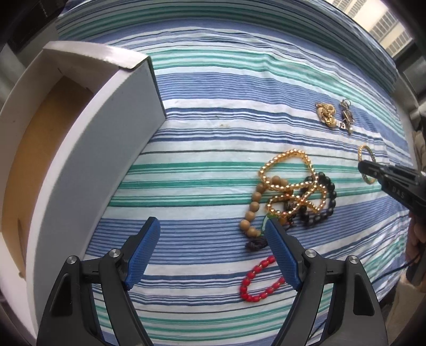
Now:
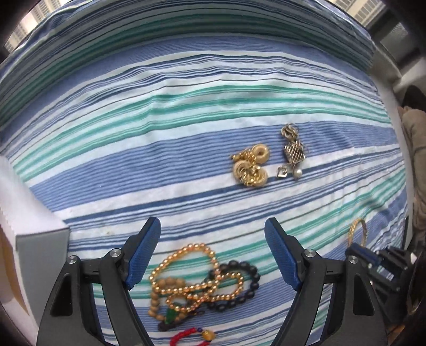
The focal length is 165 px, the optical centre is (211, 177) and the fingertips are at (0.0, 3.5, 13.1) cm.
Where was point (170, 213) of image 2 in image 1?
[283, 121]
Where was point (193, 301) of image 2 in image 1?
[295, 203]
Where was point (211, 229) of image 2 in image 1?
[306, 143]
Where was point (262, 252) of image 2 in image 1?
[335, 176]
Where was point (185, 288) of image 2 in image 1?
[291, 186]
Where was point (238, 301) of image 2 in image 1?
[322, 216]
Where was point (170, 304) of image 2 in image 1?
[270, 209]
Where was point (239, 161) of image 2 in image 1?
[321, 107]
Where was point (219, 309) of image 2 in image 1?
[308, 223]
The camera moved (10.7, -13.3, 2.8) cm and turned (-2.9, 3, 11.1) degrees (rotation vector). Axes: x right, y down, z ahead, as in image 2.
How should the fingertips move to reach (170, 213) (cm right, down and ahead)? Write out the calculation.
Match in image 1: (283, 121)
Lens distortion: too large to triangulate
Depth by eye: about 16.5 cm
Right of the camera: about -4.2 cm
Down from the camera: about 3.8 cm
From the fingertips = (right, down, depth) - fingertips = (-4.2, 3.8, 16.5) - (0.0, 3.5, 13.1) = (-4.2, 0.3, 3.4) cm
If I closed now, would that point be between the fingertips? no
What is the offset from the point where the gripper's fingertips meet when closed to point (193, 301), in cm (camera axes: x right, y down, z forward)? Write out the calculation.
Match in image 1: (295, 203)
Lens distortion: too large to triangulate
Depth by eye: about 14.2 cm
Right of the camera: about -1.9 cm
Down from the camera: about 13.7 cm
From the fingertips = (right, down, depth) - fingertips = (-1.9, 13.7, 14.2) - (0.0, 3.5, 13.1) = (-1.9, 10.2, 1.1) cm
If I closed now, would that point be between the fingertips? no
